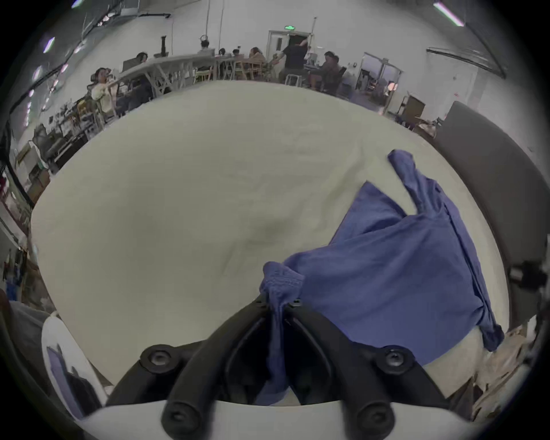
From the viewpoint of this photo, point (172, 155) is 0.260 m away.
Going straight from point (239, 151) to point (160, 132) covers 0.268 m.
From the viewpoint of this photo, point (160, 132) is 0.323 m away.
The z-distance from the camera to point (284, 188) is 0.230 m.
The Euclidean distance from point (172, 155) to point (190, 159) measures 0.050 m.
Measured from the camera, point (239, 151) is 0.277 m away.
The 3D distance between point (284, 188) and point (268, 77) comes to 5.991 m.
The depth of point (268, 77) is 4.014 m.
